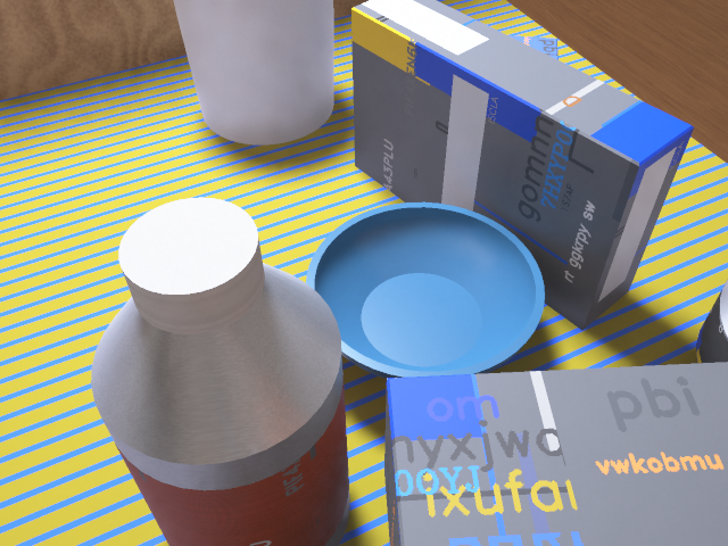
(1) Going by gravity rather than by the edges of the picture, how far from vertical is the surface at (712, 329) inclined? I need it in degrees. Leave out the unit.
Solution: 0
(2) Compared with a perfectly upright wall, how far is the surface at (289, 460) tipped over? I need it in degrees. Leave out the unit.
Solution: 1
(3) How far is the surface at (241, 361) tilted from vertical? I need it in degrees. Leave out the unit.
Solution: 36
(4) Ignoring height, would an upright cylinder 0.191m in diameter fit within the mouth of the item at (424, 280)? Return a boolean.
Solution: false
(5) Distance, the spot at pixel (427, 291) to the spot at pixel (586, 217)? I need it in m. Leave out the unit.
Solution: 0.075
